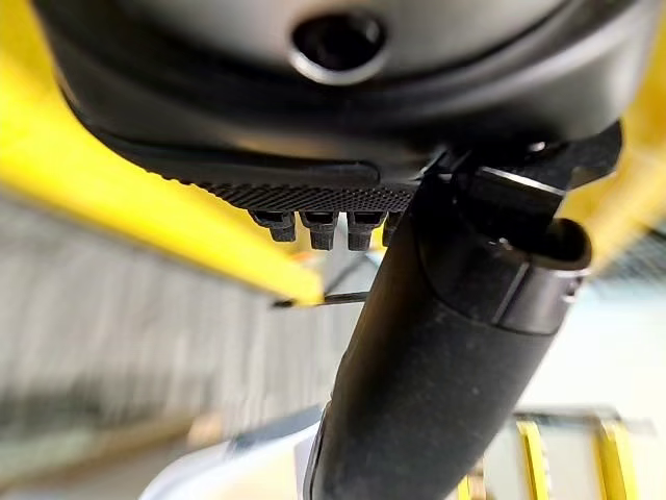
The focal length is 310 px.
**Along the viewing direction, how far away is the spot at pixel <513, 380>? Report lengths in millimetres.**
65 mm.

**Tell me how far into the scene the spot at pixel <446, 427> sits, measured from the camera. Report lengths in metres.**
0.072 m.

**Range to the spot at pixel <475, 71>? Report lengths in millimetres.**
47 mm.

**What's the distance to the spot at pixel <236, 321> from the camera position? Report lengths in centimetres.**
92.5 cm.

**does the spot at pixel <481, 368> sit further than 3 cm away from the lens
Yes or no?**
Yes.

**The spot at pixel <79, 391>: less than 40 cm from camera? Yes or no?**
No.

